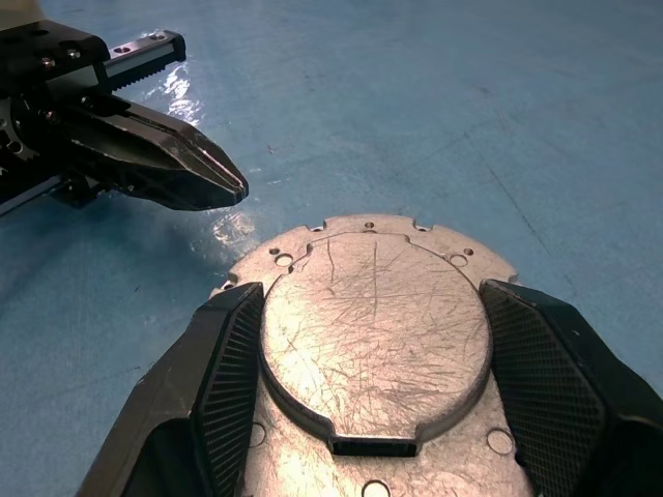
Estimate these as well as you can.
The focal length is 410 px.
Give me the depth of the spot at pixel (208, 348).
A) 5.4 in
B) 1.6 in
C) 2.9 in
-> C)
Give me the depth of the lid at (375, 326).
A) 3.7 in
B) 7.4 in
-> A)
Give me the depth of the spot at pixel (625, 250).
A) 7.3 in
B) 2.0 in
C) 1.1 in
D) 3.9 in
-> A)
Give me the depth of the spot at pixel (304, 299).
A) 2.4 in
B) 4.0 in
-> B)
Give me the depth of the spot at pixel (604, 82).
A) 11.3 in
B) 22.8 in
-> A)
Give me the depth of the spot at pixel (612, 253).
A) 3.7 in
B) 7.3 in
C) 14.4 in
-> B)
